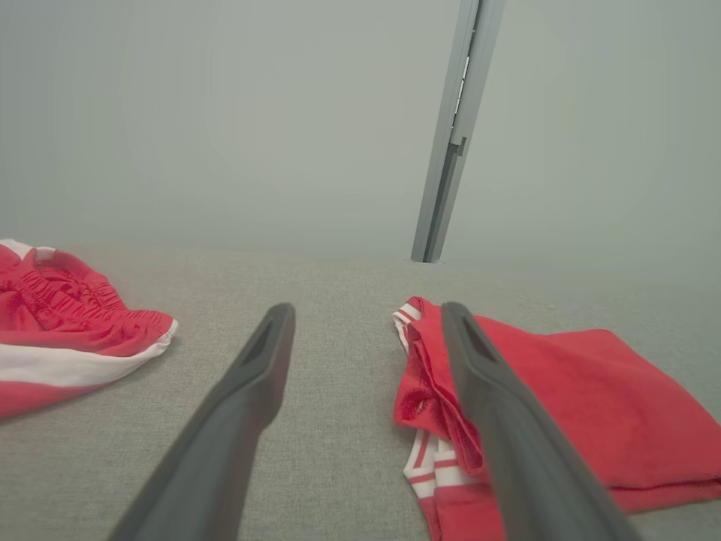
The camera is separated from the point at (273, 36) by 606 mm.
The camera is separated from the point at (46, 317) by 276 mm.
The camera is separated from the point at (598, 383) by 232 mm.
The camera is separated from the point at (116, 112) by 636 mm.
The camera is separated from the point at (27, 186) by 679 mm.
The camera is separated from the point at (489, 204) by 769 mm.
